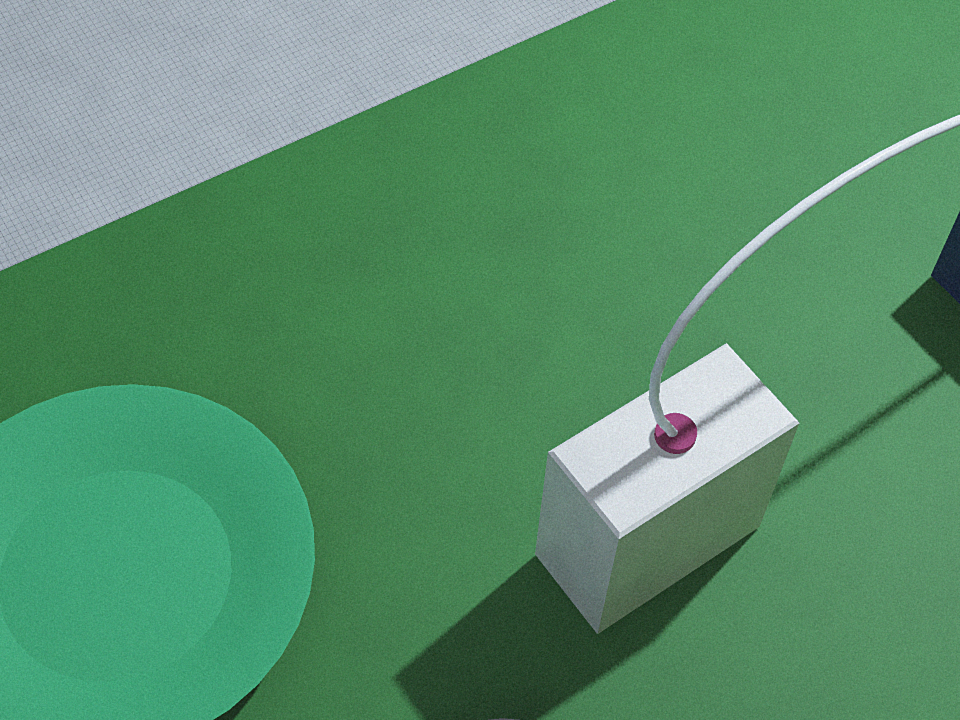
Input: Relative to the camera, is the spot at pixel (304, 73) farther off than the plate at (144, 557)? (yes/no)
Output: Yes.
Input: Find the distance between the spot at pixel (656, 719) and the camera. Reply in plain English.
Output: 89.8 centimetres.
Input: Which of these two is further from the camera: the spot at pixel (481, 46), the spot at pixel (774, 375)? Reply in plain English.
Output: That would be the spot at pixel (481, 46).
